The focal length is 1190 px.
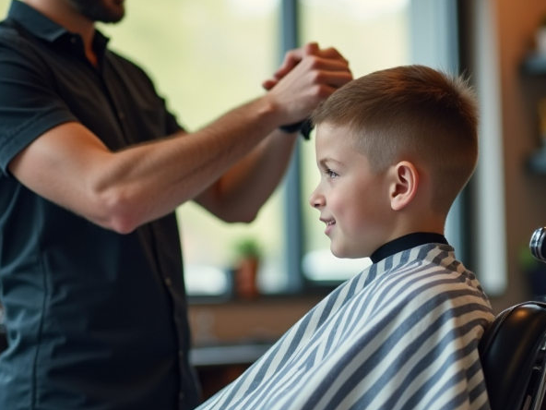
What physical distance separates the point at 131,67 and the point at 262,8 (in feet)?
9.54

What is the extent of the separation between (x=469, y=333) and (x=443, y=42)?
4.25 m

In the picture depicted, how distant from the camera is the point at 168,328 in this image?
6.23 feet

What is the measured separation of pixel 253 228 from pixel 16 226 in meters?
3.11

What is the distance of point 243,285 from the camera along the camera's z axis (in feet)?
15.3

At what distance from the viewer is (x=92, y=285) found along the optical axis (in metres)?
1.83

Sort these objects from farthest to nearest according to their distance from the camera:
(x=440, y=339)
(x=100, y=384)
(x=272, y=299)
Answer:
(x=272, y=299), (x=100, y=384), (x=440, y=339)

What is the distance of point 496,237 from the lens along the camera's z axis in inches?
210

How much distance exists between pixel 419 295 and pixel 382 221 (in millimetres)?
150

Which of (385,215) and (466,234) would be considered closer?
(385,215)

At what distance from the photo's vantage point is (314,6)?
16.9 feet

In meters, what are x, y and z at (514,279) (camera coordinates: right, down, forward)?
(1.09, 0.34, 5.34)

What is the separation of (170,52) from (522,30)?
172cm

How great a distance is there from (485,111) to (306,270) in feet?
3.74

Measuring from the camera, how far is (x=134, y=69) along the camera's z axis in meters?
2.18

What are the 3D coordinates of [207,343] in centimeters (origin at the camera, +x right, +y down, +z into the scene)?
(-24, 50, 434)

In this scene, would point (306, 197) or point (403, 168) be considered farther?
point (306, 197)

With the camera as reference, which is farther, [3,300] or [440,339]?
[3,300]

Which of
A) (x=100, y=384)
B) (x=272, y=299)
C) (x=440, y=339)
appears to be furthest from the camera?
(x=272, y=299)

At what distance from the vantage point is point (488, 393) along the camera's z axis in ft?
4.54

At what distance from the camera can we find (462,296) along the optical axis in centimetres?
144

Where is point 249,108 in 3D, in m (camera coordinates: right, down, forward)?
(-0.04, -0.15, 1.83)

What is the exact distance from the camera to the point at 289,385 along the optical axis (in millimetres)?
1452
